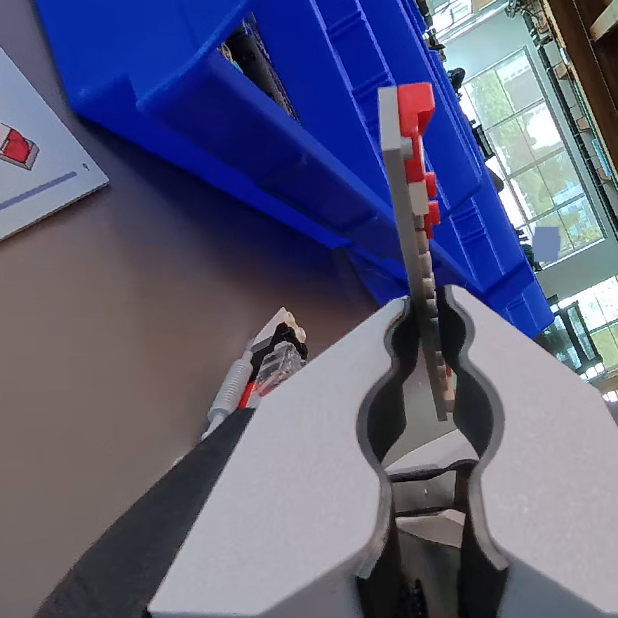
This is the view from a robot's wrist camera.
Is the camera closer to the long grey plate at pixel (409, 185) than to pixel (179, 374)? yes
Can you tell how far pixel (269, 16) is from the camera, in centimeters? 40.7
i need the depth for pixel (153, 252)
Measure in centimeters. 20.4
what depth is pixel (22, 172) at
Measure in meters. 0.171
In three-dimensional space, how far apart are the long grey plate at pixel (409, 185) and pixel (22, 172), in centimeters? 11.3
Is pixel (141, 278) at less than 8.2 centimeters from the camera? no
